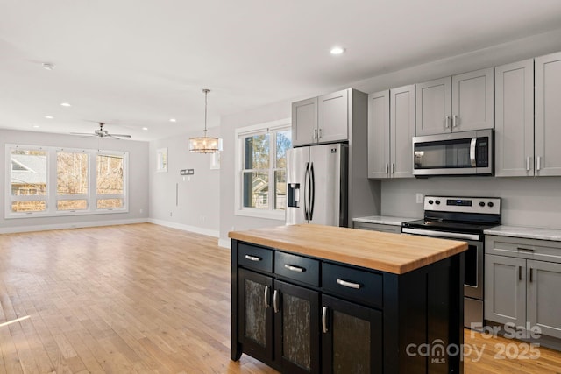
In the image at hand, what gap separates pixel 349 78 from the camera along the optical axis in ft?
14.7

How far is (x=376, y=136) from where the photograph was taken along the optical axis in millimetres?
4090

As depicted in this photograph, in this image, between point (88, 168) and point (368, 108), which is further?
point (88, 168)

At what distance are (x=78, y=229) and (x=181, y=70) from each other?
712cm

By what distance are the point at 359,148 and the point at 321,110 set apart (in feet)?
2.31

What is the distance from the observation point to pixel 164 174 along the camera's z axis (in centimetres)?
1026

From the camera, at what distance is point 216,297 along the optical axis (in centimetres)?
388

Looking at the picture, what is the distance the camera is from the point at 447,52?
3598mm

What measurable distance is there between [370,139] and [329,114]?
1.94 ft

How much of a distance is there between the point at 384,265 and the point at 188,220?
818cm

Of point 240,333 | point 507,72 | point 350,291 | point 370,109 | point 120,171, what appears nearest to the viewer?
point 350,291

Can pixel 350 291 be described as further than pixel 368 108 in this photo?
No

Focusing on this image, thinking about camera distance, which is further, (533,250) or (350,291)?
(533,250)

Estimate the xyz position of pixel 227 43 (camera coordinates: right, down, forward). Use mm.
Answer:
(-526, -1425, 3406)

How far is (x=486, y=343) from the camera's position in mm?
2846

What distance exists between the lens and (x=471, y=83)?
130 inches

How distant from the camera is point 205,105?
6070 mm

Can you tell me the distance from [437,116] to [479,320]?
6.46 feet

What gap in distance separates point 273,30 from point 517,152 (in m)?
2.44

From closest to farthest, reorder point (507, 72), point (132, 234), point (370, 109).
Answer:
point (507, 72)
point (370, 109)
point (132, 234)

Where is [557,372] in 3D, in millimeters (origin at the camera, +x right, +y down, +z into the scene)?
(1916, 1288, 2381)

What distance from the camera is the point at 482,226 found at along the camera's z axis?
3186 millimetres

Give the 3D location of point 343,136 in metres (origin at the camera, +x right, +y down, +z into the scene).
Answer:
(0.74, -0.60, 4.08)
